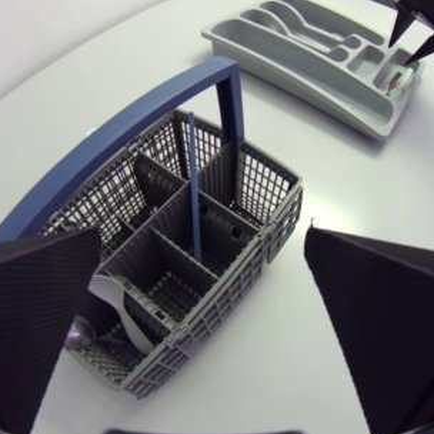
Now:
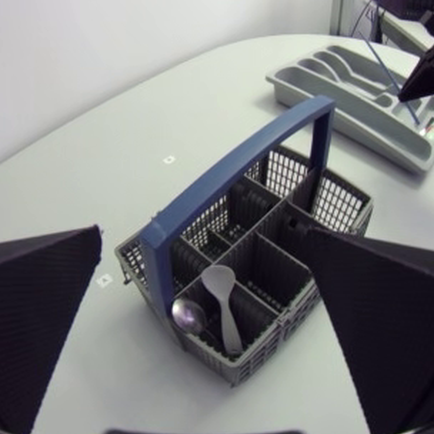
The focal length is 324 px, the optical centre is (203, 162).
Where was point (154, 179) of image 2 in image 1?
hidden
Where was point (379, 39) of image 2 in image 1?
out of view
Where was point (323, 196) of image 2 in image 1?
[246, 174]
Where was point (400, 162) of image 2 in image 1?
[357, 126]
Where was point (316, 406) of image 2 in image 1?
[240, 414]
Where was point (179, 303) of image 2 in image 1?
hidden
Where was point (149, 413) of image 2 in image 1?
[70, 412]
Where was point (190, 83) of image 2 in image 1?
[126, 44]
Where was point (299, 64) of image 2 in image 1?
[241, 17]
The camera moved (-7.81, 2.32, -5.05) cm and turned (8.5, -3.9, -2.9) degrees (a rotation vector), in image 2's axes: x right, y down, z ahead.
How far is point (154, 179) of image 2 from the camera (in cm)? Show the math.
Match in image 1: hidden, so can't triangulate
Depth by eye: about 51.0 cm
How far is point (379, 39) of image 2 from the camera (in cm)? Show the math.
Match in image 1: out of view, so can't triangulate
Depth by eye: about 129.8 cm
